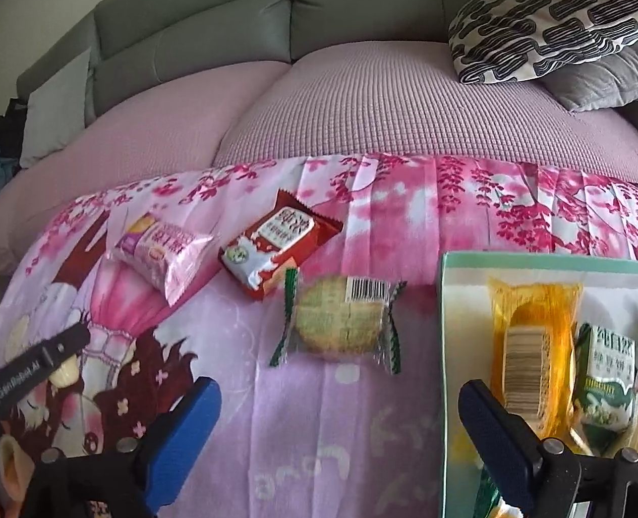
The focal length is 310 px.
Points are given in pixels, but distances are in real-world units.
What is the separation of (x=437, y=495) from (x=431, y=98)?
0.41m

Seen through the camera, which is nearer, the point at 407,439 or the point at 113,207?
the point at 407,439

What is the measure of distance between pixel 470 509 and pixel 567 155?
37.2 centimetres

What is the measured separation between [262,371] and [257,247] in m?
0.08

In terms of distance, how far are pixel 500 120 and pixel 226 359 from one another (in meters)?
0.39

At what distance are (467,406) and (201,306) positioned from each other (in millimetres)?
188

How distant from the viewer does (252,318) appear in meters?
0.20

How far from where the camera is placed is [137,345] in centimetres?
20.3

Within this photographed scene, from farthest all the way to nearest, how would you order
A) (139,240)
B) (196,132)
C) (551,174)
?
1. (196,132)
2. (551,174)
3. (139,240)

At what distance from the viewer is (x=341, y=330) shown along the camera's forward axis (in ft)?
0.54

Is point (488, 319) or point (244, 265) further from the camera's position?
point (244, 265)

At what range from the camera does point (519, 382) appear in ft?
0.34

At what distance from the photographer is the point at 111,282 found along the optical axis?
0.24 meters

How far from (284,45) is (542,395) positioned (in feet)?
3.05

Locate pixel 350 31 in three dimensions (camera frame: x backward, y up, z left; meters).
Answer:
(-0.646, 0.599, -0.069)

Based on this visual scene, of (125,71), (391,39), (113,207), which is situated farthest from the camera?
(125,71)

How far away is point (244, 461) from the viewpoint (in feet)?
0.47

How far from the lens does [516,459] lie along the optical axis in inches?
2.21

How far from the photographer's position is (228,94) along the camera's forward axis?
22.17 inches

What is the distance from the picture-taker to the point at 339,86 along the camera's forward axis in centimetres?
41.4

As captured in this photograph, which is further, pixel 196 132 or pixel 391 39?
pixel 391 39

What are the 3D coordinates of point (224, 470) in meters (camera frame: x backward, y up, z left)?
(-0.140, -0.118, 0.056)

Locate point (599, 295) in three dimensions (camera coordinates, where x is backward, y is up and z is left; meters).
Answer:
(-0.157, -0.020, -0.206)
